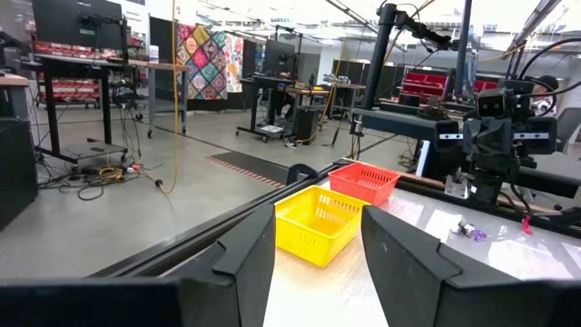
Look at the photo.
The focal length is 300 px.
Would the hand remain short of the yellow basket near [318, 213] following a 50 cm forward move along its axis?
A) No B) Yes
=> A
